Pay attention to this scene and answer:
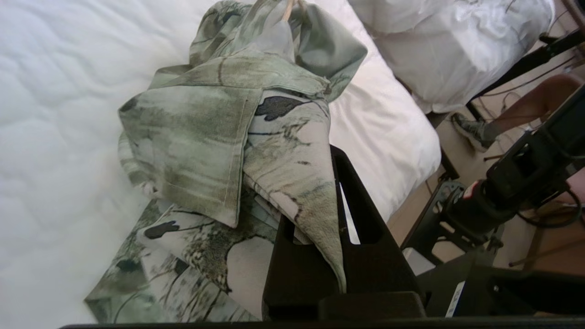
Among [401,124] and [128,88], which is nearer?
[128,88]

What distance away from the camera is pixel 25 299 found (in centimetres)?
27.8

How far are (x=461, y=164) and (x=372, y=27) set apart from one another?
3.458 feet

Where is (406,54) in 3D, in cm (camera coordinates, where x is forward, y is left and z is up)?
(107.5, -42.3, 41.4)

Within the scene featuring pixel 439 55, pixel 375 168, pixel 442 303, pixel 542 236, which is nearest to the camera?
pixel 442 303

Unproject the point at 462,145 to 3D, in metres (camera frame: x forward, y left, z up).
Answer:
(1.739, -1.013, 0.129)

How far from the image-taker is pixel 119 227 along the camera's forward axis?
12.98 inches

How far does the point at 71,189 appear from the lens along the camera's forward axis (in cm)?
32.9

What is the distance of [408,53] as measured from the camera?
1.071 meters

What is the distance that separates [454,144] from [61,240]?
1862 mm

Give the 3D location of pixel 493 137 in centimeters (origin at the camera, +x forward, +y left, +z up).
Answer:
(169.5, -117.2, 17.4)

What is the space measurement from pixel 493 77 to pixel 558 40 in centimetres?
38.0

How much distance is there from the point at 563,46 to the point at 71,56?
159.9 centimetres

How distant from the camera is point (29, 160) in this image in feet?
1.064

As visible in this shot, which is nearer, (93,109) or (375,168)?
(93,109)

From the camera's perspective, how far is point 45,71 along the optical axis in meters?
0.360

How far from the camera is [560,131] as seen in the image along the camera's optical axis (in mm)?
393

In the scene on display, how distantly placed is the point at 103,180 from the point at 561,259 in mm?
1975

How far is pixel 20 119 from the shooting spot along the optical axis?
33.4 cm

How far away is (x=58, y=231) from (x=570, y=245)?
2.029 metres

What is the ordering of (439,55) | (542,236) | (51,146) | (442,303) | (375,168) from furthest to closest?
(542,236) > (439,55) > (375,168) > (51,146) > (442,303)

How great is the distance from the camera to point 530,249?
1.700 m

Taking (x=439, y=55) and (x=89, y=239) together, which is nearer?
(x=89, y=239)
